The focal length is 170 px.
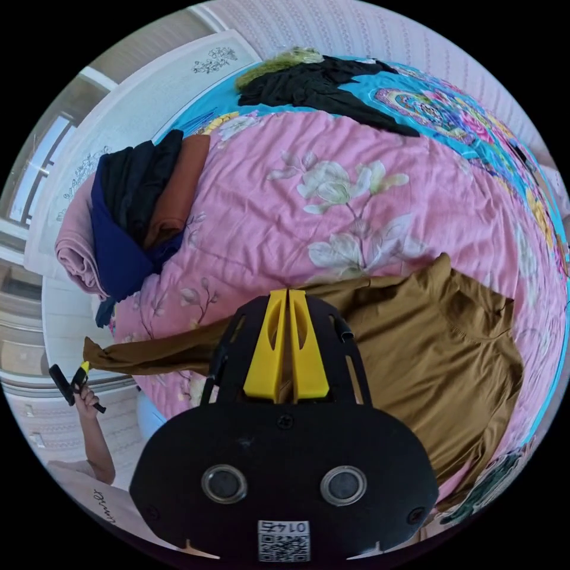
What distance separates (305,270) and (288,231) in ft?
0.196

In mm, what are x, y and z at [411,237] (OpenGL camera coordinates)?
(161, 66, -166)

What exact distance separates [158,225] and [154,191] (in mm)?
66

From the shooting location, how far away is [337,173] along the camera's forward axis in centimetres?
20.2

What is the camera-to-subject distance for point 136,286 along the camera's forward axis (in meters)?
0.254

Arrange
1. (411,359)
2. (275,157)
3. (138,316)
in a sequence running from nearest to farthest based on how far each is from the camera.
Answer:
(411,359) → (275,157) → (138,316)

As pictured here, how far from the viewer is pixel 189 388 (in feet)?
0.820

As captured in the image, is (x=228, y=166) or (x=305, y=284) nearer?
(x=305, y=284)

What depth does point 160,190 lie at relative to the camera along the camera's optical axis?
8.80 inches

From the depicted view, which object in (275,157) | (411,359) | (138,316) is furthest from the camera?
(138,316)

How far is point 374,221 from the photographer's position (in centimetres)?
18.3

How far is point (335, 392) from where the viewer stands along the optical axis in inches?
2.23

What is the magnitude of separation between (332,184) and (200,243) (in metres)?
0.234

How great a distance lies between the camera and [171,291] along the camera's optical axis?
28.1 centimetres

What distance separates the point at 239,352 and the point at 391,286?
182 mm

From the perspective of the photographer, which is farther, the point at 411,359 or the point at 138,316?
the point at 138,316

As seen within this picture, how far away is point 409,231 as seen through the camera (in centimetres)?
16.6

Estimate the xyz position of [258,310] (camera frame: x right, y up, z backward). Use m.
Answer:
(-0.014, -0.011, -0.098)

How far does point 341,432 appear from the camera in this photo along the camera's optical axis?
0.040 m

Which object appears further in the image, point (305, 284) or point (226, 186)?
point (226, 186)

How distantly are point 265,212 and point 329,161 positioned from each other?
13.3cm

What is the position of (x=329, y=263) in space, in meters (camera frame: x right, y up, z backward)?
(0.058, 0.033, -0.201)

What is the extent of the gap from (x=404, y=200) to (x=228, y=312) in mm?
292
